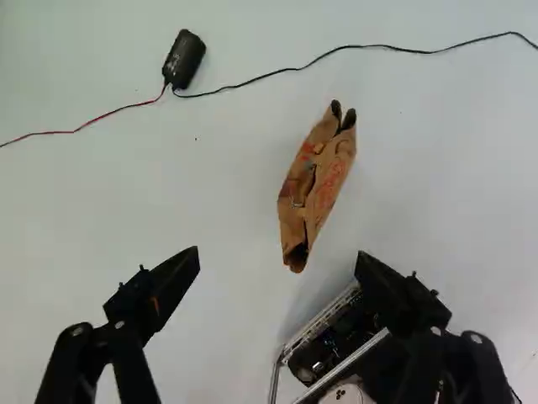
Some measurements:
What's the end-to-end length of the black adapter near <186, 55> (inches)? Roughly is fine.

Roughly 7 inches at its longest.

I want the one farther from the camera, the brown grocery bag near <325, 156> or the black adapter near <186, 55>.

The black adapter, I'd say.

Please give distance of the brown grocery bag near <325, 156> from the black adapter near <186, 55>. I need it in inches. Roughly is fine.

Close to 25 inches.

